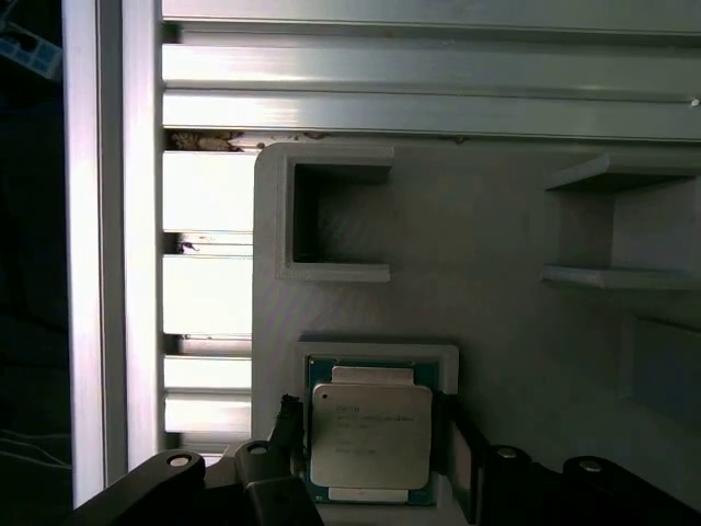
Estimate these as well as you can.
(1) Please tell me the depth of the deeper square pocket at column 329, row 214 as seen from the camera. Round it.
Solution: 0.16 meters
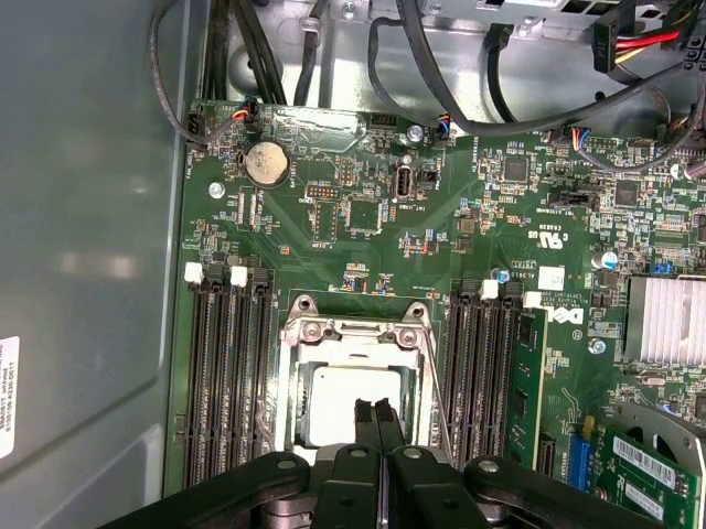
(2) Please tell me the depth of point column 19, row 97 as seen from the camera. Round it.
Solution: 0.11 meters
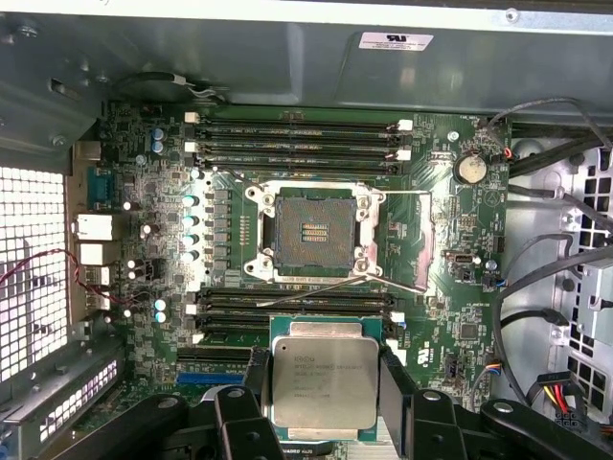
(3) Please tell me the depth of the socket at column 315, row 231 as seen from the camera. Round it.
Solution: 0.28 meters
